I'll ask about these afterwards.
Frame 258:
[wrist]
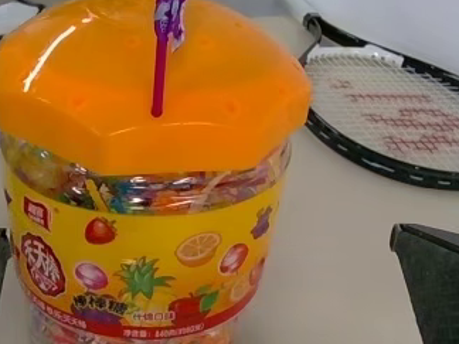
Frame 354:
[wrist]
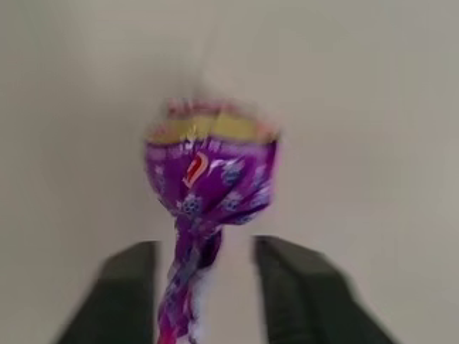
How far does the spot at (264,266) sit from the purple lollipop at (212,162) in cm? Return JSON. {"value_cm": 2}
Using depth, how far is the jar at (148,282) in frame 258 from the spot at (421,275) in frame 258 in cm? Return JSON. {"value_cm": 18}
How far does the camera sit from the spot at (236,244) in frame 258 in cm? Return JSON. {"value_cm": 27}
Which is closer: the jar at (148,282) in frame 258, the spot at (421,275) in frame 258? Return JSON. {"value": "spot at (421,275) in frame 258"}
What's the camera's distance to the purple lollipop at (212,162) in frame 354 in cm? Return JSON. {"value_cm": 10}
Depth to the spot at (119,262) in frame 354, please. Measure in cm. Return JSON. {"value_cm": 9}
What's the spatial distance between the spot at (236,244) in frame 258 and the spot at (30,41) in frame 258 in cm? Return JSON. {"value_cm": 13}
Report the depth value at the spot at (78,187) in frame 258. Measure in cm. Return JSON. {"value_cm": 24}
